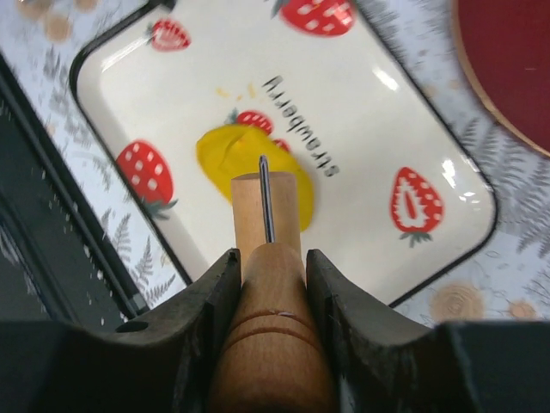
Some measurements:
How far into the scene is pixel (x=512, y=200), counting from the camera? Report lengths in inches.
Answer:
12.9 in
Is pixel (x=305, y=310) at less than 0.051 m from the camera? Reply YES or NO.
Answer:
NO
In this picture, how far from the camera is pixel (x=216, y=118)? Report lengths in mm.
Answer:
351 mm
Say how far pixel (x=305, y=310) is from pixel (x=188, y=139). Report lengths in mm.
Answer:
268 mm
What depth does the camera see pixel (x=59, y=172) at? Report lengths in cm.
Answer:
36.2 cm
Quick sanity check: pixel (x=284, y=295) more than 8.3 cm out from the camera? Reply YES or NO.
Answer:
YES
